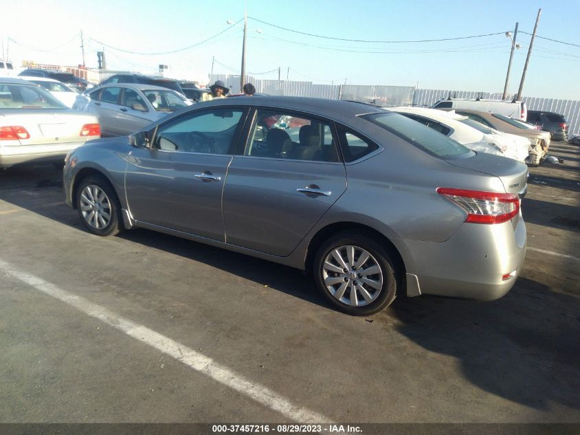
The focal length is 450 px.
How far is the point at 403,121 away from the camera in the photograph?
4.04 meters

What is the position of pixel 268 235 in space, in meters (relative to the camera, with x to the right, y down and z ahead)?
(-0.19, 0.15, 3.91)

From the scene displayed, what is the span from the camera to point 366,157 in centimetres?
351

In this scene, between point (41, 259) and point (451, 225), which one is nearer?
point (451, 225)

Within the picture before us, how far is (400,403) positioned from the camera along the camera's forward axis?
268 centimetres

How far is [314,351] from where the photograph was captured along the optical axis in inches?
124

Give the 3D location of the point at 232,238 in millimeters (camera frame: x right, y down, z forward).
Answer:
(-526, 195, 4133)

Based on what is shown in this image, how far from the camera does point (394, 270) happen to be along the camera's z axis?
3427 mm

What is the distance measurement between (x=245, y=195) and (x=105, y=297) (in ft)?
4.72

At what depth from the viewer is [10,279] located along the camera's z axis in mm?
3967

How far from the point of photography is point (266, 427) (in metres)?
2.44

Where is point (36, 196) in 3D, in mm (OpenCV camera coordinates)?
(-3788, -319, 6753)

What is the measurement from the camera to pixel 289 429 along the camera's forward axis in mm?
2439

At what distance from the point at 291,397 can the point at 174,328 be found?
1112 mm

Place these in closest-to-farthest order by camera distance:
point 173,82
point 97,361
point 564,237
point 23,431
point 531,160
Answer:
point 23,431
point 97,361
point 564,237
point 531,160
point 173,82

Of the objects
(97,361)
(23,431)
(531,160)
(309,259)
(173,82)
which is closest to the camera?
(23,431)

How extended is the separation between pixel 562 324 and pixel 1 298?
4.55 metres

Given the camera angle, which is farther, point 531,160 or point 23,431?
point 531,160

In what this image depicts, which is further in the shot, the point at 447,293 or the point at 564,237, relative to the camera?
the point at 564,237

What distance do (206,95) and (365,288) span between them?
46.7 ft

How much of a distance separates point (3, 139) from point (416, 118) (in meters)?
6.75

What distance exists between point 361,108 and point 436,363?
7.24ft

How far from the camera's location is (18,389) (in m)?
2.61
